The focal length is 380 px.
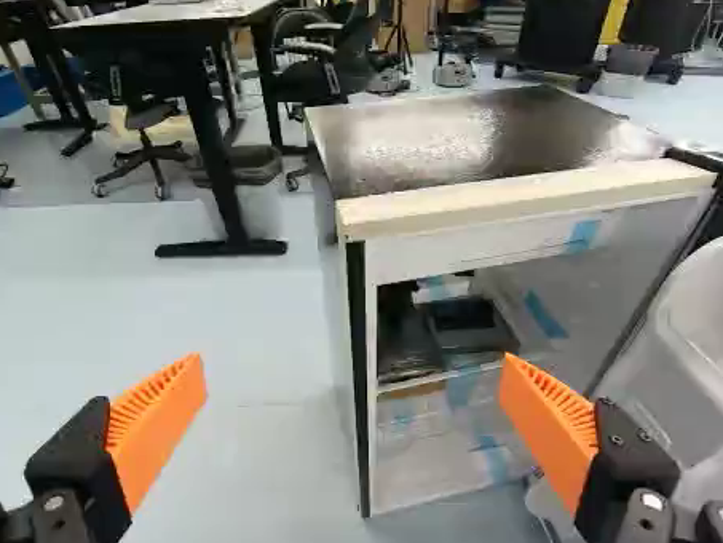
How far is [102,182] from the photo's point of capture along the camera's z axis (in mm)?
1948

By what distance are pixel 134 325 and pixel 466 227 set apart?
1256mm

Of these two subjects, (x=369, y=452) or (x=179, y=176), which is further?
(x=179, y=176)

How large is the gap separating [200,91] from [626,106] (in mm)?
3436

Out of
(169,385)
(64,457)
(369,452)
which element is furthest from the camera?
(369,452)

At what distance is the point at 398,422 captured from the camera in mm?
820

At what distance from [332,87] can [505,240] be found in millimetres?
1427

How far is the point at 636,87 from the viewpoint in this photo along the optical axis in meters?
3.306

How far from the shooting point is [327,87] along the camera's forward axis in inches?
66.44

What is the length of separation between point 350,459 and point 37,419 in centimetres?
84.6

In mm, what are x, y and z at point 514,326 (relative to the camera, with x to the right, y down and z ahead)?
(357, 129, 897)

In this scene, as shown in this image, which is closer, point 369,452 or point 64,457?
point 64,457

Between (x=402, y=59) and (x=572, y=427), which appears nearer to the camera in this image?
(x=572, y=427)

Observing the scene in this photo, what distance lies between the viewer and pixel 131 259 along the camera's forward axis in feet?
5.105

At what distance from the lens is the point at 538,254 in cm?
58.1

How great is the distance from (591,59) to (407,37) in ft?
6.587

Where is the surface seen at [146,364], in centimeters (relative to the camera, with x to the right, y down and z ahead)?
(-65.4, 28.4, 113.8)

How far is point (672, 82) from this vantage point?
3639 mm

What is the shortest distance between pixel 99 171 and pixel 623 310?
2.631 m

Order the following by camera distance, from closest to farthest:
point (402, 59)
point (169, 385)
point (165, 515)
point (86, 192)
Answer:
1. point (169, 385)
2. point (165, 515)
3. point (86, 192)
4. point (402, 59)

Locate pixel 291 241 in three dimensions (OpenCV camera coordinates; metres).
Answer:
(-0.308, -0.127, 1.661)

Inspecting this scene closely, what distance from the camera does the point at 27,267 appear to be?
1.517 m

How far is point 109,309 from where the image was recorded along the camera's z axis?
132.5 centimetres
